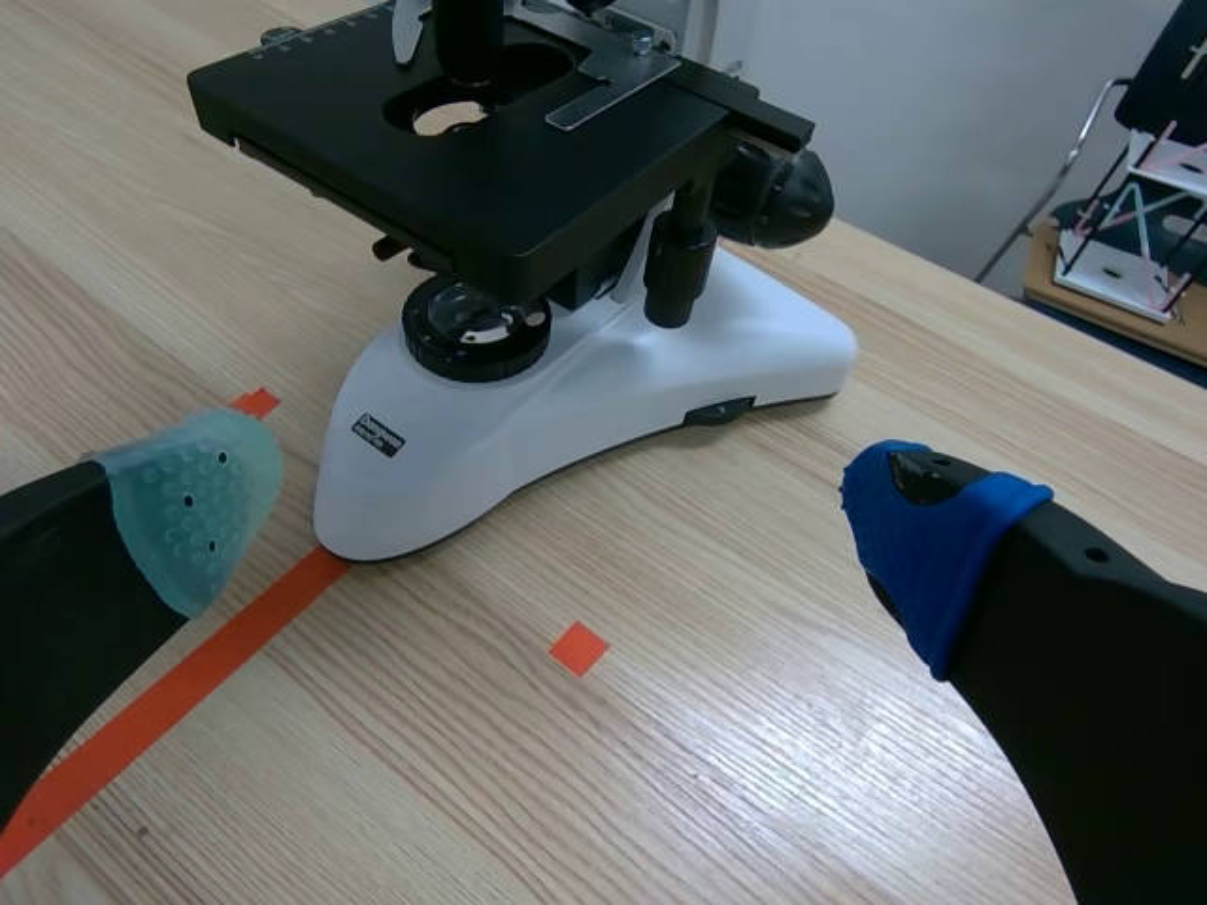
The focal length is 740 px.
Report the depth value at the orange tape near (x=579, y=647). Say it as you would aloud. Thirteen inches
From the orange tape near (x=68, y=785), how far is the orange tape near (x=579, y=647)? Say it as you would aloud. Eight inches
